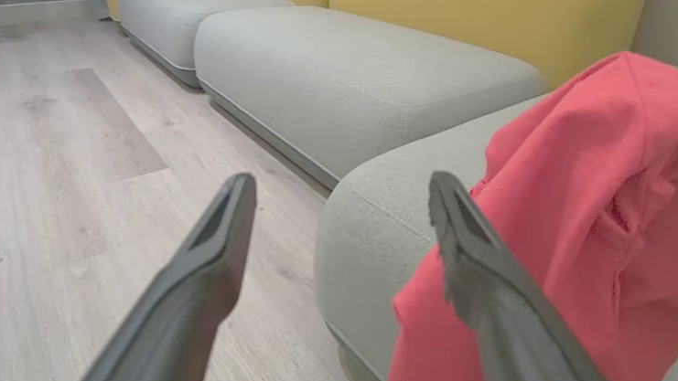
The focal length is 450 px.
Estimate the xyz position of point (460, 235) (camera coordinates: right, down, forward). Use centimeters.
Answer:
(2.4, 0.9, 9.1)

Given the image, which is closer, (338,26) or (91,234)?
(91,234)

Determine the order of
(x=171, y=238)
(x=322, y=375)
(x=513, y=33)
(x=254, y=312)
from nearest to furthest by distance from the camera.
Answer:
(x=322, y=375) < (x=254, y=312) < (x=171, y=238) < (x=513, y=33)

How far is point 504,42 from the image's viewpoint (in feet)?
4.06

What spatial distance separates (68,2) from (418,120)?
322.7cm

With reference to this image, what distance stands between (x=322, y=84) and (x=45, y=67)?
68.94 inches

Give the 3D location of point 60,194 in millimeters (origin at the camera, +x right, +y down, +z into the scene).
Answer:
(-729, 8, 1192)

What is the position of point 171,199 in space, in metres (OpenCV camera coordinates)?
(-0.431, 0.021, 1.175)

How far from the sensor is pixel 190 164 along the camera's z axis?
1335mm

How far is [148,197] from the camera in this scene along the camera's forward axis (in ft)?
3.88

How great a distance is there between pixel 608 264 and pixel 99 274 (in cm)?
99.3

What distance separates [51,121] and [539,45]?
163.0 centimetres

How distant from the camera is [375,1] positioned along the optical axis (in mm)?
1639

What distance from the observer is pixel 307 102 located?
1.09m

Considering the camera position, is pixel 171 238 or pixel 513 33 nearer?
pixel 171 238

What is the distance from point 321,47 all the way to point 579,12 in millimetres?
667

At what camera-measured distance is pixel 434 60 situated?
104.5 centimetres

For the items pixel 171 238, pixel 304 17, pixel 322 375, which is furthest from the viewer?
pixel 304 17

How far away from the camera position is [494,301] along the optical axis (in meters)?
0.08

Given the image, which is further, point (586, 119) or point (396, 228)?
point (396, 228)

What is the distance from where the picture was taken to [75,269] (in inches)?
37.52

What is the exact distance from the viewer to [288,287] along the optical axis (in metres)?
0.92

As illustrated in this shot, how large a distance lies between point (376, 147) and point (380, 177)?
0.32 m
